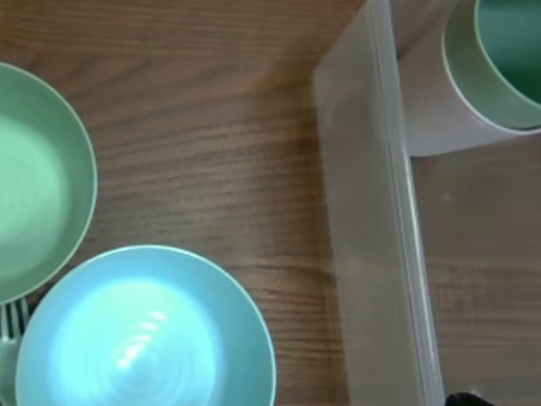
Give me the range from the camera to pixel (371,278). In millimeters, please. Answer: 290 mm from the camera.
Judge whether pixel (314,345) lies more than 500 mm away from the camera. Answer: no
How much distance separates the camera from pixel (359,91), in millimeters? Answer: That's 291 mm.
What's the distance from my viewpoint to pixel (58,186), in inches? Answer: 11.4 in or so.
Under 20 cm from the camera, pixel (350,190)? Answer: no
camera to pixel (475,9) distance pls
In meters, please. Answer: 0.264 m or so.
